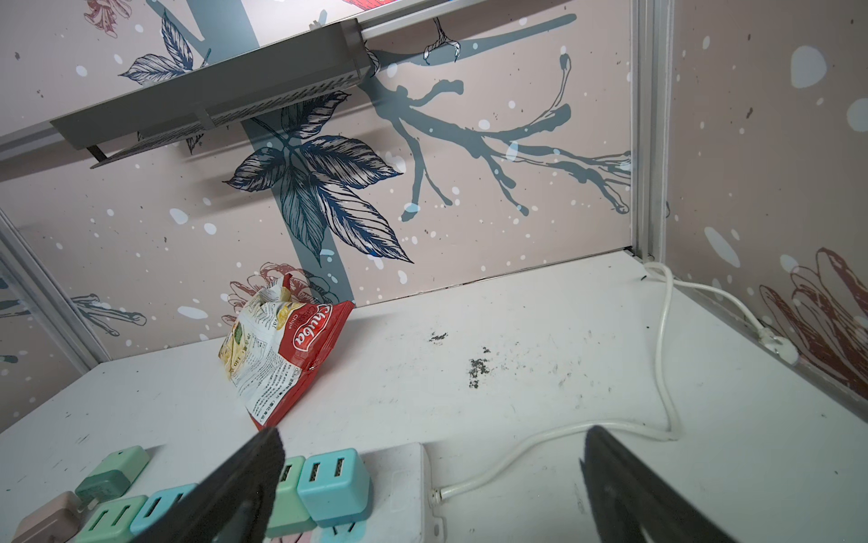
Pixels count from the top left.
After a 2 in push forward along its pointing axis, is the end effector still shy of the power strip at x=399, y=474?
Yes.
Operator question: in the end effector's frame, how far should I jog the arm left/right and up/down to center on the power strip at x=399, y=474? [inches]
Left by 1.0 in / down by 6.5 in.
